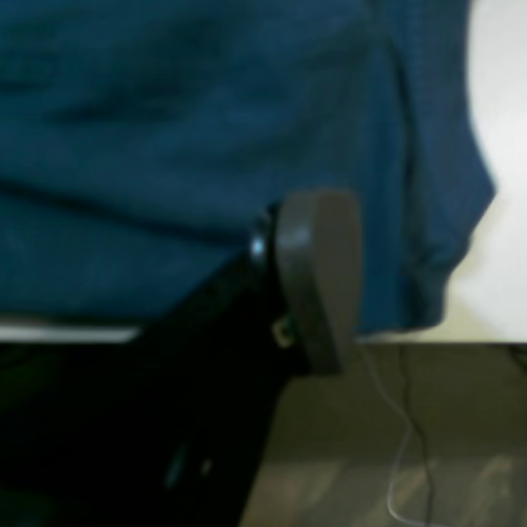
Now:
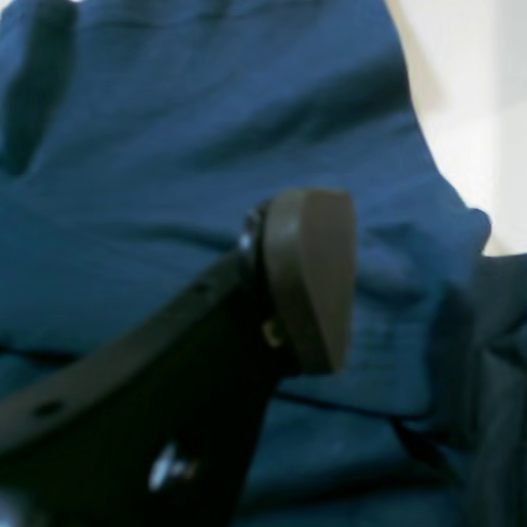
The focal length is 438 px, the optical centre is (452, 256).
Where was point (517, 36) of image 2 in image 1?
out of view
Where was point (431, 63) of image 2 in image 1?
out of view
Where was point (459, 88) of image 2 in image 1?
out of view
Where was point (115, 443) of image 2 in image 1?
on the gripper
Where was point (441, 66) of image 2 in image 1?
out of view
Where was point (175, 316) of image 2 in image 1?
on the gripper
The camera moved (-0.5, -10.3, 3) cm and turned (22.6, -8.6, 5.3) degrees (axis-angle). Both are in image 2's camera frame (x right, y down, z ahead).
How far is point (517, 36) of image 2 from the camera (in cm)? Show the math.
Match in image 1: out of view, so can't triangulate
Depth ≈ 22.3 cm
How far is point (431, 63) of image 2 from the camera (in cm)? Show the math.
Match in image 1: out of view, so can't triangulate
Depth ≈ 21.1 cm
